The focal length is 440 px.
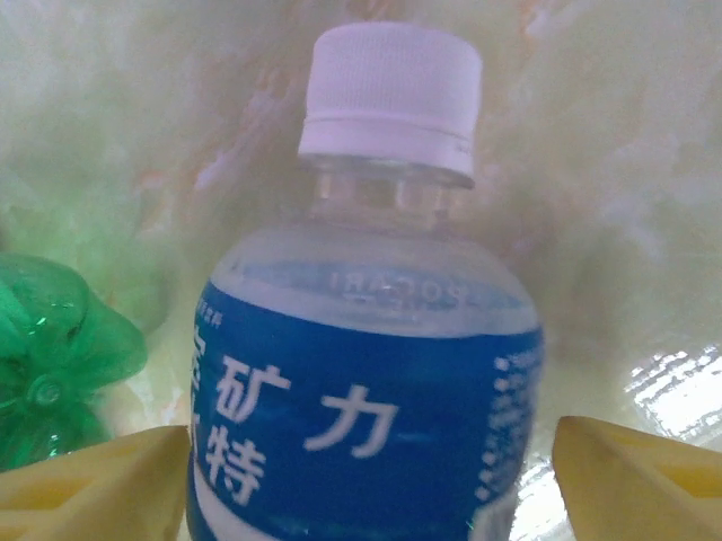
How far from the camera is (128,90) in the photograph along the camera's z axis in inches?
5.07

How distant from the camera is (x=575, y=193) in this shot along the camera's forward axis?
0.10 metres

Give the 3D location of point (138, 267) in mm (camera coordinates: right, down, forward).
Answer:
(-71, -1, 137)

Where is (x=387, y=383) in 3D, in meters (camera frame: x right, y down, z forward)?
(0.004, 0.017, 0.066)

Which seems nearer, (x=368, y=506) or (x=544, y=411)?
(x=368, y=506)

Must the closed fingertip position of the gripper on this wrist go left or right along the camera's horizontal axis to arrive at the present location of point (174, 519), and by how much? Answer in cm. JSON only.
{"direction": "left", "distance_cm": 3.9}

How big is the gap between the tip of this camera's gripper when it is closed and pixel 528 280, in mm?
53

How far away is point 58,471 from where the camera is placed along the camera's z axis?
7.1 cm

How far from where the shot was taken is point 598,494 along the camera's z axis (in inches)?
2.99

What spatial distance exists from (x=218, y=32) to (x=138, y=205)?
5.6cm

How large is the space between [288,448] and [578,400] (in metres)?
0.08

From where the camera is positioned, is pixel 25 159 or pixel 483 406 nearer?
pixel 483 406

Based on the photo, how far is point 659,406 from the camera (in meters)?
0.10

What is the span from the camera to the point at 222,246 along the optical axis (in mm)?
128

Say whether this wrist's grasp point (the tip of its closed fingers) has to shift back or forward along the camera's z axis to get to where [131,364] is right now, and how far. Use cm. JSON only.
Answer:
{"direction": "forward", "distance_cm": 3.9}

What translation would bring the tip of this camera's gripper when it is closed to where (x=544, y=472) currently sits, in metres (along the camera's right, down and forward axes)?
(0.045, 0.016, 0.020)

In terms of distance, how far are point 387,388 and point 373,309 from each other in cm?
1.2

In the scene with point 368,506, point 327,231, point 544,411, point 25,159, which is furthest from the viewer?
point 25,159

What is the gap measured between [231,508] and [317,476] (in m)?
0.02

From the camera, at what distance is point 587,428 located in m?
0.08

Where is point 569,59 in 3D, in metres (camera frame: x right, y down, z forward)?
(0.046, -0.048, 0.098)

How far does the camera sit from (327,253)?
79 mm

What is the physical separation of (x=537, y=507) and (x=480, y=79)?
4.26 inches

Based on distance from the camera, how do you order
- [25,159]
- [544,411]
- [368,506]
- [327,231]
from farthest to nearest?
[25,159]
[544,411]
[327,231]
[368,506]

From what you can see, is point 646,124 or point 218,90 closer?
point 646,124

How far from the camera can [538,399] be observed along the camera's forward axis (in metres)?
0.11

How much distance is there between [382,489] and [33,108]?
0.16 meters
